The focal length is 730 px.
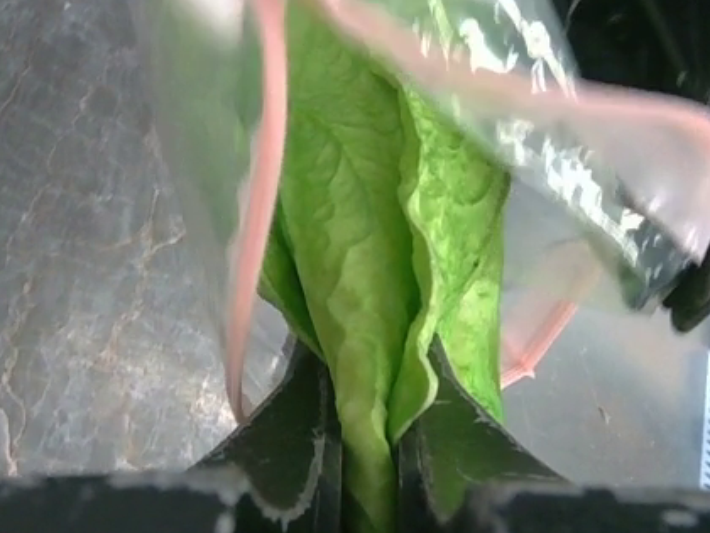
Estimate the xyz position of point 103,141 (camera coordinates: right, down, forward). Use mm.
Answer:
(-132, -66, 388)

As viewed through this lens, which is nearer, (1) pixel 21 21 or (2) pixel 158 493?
(2) pixel 158 493

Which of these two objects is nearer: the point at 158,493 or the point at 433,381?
the point at 158,493

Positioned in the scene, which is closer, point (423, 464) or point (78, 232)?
point (423, 464)

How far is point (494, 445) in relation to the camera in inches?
3.24

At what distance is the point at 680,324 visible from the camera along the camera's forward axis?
12.2cm

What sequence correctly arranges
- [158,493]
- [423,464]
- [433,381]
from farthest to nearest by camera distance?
[433,381] > [423,464] > [158,493]

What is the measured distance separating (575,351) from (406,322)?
53.9cm

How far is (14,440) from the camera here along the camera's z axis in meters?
0.339

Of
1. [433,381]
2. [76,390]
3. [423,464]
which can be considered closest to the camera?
[423,464]

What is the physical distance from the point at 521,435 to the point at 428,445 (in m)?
0.492

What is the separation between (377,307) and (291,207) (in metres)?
0.020

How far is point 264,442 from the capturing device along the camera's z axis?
0.276 feet

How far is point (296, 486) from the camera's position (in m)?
0.070

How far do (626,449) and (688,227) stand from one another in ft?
1.880

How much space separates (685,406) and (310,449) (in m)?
0.711

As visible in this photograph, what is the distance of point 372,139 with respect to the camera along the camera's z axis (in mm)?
106

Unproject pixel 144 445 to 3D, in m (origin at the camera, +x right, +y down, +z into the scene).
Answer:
(-0.105, 0.090, 0.375)

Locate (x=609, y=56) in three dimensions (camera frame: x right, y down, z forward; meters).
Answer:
(0.056, -0.046, 0.156)

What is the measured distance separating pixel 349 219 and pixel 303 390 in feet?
0.082

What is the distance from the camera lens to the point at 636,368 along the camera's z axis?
0.661m

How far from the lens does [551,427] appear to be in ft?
1.880

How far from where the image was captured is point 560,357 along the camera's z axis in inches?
23.42
